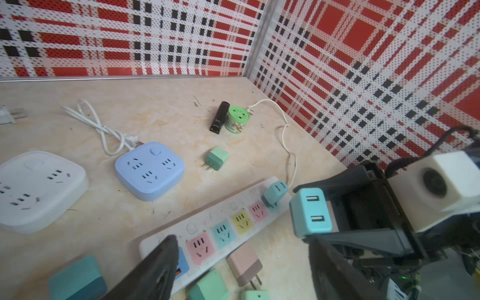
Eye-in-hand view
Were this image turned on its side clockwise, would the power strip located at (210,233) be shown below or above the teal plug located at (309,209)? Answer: above
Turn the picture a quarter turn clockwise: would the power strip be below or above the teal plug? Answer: above
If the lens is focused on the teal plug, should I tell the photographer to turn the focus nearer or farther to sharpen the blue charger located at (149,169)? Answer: farther
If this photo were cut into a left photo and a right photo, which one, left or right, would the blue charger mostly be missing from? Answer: right
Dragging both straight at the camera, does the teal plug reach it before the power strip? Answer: yes
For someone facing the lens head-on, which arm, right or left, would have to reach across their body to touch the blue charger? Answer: left
